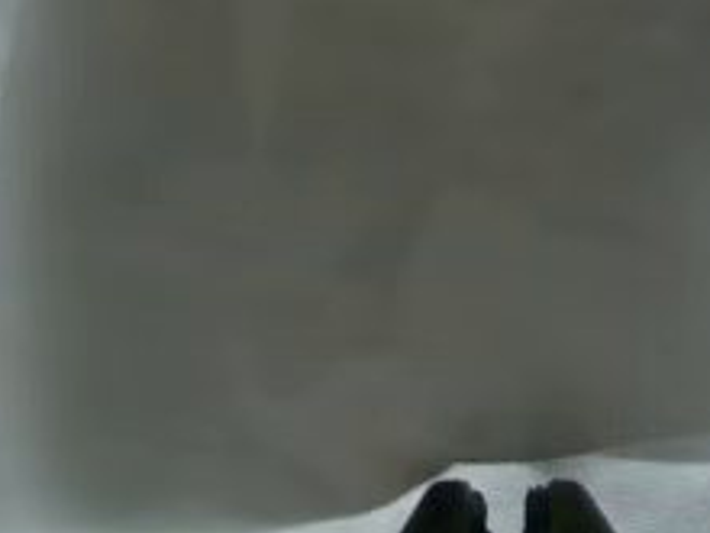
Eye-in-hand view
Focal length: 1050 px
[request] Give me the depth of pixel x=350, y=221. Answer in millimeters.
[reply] 90
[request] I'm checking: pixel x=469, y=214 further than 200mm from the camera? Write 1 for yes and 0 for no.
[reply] 0
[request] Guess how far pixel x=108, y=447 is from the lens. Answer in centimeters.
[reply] 10.3
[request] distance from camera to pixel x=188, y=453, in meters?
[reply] 0.102
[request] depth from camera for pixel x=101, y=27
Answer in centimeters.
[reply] 9.0
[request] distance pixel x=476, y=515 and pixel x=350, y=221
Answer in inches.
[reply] 1.1
